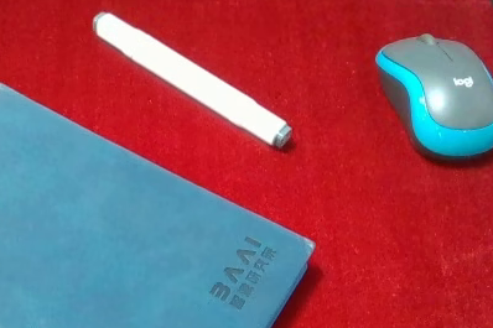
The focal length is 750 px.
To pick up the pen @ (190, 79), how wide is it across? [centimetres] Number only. 1.9
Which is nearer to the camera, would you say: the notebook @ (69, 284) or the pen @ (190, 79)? notebook
